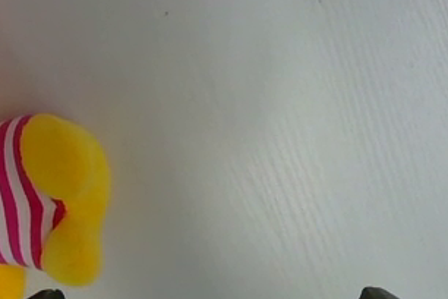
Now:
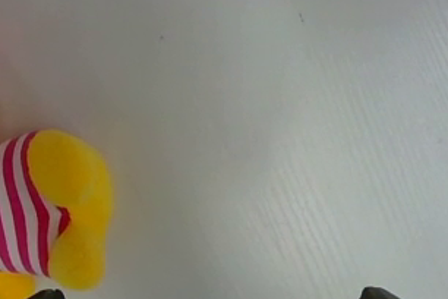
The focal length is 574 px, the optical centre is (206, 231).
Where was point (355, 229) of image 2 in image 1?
[360, 223]
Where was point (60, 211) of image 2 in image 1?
[55, 203]
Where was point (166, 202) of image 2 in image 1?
[165, 190]
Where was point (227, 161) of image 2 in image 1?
[231, 149]
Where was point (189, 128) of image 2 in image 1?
[192, 112]
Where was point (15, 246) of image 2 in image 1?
[5, 238]
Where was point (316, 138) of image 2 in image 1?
[326, 128]
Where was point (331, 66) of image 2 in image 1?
[346, 52]
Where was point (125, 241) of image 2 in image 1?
[120, 228]
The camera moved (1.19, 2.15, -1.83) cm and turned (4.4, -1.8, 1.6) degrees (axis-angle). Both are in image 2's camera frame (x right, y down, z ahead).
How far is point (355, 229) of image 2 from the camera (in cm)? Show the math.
Same point in image 1: (360, 223)
Lens distortion: small
Corrected for the turn = (360, 223) rotated by (-4.4, 1.8, -1.6) degrees = (380, 263)
Disparity in y = 263 - 229 = 34 px
Pixels from centre = 263 - 231 = 32 px
Depth = (focal length * move down - pixels from centre * move ahead) / disparity = (574 * 2.15 - 32 * (-1.83)) / 34 = (1234.1 - (-58.56)) / 34 = 1292.66 / 34 = 38.0 cm
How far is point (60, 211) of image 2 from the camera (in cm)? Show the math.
Same point in image 1: (55, 203)
Lens distortion: small
Corrected for the turn = (55, 203) rotated by (-4.4, 1.8, -1.6) degrees = (74, 251)
Disparity in y = 251 - 211 = 40 px
Pixels from centre = 251 - 231 = 20 px
Depth = (focal length * move down - pixels from centre * move ahead) / disparity = (574 * 2.15 - 20 * (-1.83)) / 40 = (1234.1 - (-36.6)) / 40 = 1270.7 / 40 = 31.8 cm
